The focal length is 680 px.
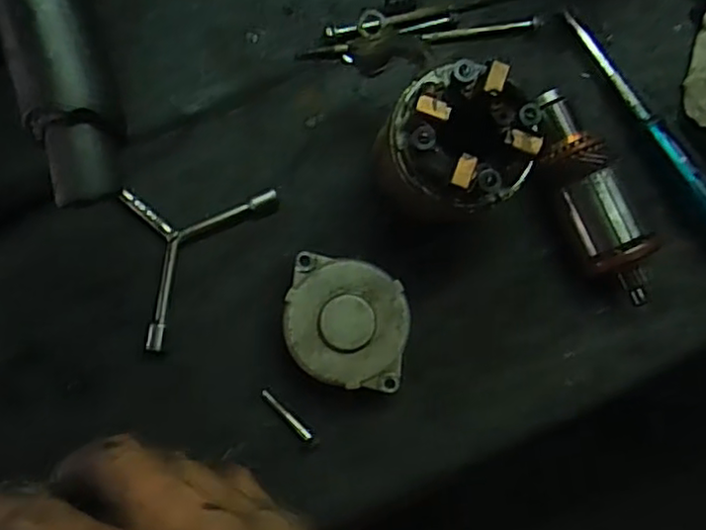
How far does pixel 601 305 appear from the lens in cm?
45.5

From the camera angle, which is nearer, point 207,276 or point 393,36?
point 393,36

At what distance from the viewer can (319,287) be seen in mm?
414

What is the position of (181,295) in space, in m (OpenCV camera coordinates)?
(-0.110, 0.019, 0.436)

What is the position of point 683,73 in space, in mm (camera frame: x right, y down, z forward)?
(232, -134, 475)

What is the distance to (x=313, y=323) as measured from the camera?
16.22 inches

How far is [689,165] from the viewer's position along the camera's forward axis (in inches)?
17.62

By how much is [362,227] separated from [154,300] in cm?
14.1

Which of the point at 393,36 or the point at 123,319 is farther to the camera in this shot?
the point at 123,319

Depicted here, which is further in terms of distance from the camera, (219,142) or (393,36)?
(219,142)

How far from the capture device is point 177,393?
429 millimetres

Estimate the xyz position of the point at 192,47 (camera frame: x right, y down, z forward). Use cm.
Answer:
(-10.7, -14.5, 45.1)

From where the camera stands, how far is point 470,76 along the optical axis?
34.7cm

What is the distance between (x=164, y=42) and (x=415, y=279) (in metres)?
0.228

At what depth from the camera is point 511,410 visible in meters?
0.444

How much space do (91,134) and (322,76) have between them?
27.4cm

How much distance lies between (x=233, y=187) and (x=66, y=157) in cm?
24.7

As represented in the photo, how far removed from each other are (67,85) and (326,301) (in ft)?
0.764

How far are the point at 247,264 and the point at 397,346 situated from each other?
11.2 cm

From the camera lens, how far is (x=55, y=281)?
1.428 feet

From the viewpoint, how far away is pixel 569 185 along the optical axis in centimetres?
42.3
